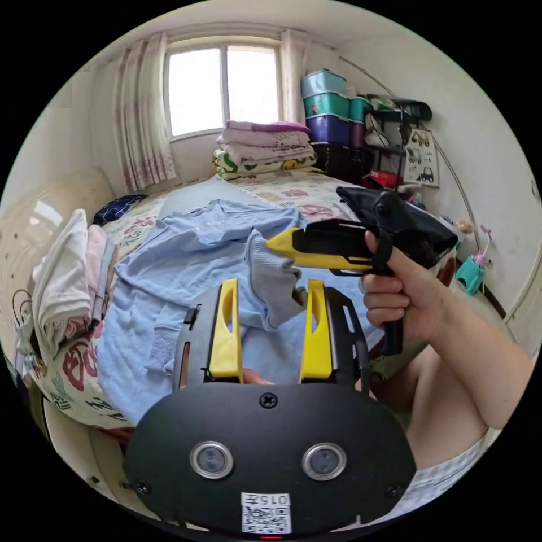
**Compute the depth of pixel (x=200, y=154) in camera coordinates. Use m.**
Approx. 1.400 metres

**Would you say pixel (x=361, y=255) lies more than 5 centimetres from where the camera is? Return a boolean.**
True

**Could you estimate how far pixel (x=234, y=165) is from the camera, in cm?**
Approx. 112.9 centimetres

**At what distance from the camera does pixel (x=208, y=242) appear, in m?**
Approx. 0.364 metres

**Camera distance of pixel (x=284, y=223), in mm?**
Approx. 436 millimetres

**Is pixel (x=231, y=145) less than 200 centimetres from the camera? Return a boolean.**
True

